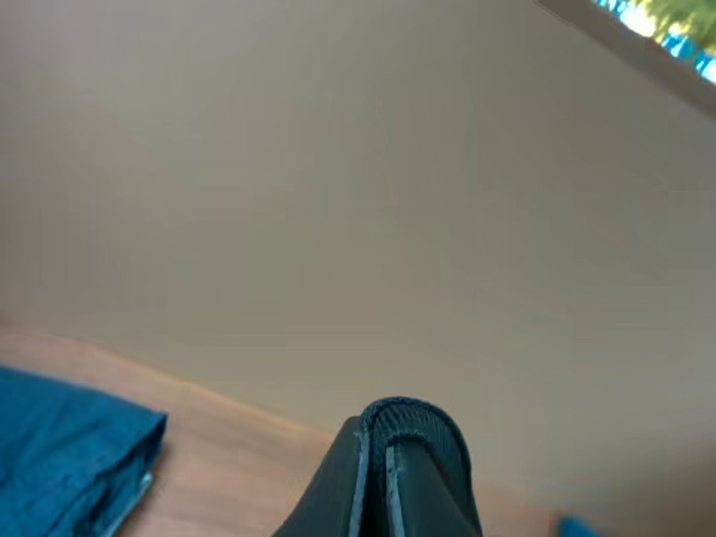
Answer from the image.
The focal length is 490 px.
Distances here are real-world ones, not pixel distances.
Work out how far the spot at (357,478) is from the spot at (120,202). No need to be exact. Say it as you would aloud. twenty-nine inches
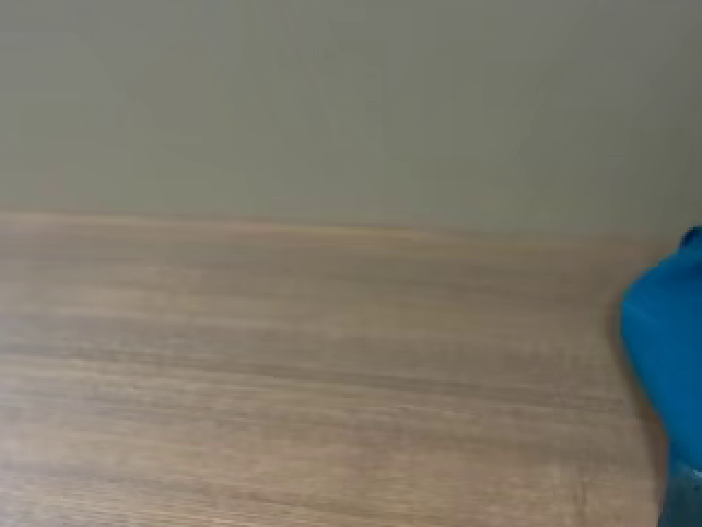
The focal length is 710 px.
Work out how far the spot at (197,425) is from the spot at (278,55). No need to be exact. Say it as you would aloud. thirteen inches
